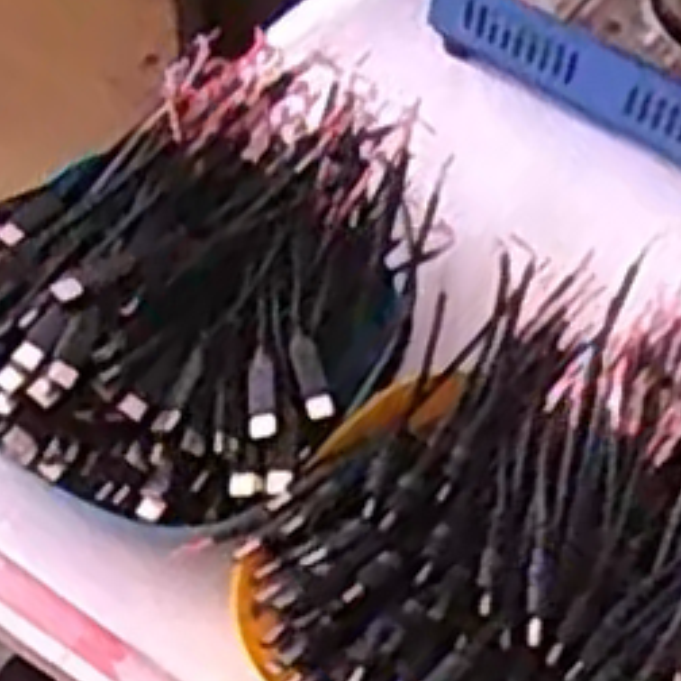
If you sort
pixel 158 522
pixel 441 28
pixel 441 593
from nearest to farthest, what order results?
pixel 441 593 < pixel 158 522 < pixel 441 28

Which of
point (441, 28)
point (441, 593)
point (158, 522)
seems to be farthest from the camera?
point (441, 28)

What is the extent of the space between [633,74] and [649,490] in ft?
0.61

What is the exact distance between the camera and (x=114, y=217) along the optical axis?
520mm

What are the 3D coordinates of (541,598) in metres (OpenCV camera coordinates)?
(0.056, 0.072, 0.453)

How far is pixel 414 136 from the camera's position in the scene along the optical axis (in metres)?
0.56

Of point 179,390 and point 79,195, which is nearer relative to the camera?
point 179,390

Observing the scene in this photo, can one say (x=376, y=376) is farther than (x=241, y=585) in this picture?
Yes

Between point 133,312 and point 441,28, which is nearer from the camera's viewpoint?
point 133,312

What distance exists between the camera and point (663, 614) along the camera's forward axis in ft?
1.51

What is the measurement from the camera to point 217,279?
511mm

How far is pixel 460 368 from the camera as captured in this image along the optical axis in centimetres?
52.0

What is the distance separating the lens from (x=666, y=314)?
50.7 cm

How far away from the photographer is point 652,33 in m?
0.61

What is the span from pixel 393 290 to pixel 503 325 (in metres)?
0.04

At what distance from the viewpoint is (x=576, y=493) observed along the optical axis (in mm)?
480

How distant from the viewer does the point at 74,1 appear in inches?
59.25

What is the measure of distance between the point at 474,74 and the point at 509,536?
0.820 feet

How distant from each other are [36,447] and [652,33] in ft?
0.90

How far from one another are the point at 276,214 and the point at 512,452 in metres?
0.11

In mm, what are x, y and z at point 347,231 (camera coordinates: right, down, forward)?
(2, -36, 542)

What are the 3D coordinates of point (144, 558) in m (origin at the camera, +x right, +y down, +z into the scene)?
(-0.060, 0.067, 0.494)

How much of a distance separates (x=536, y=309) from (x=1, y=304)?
0.17 metres
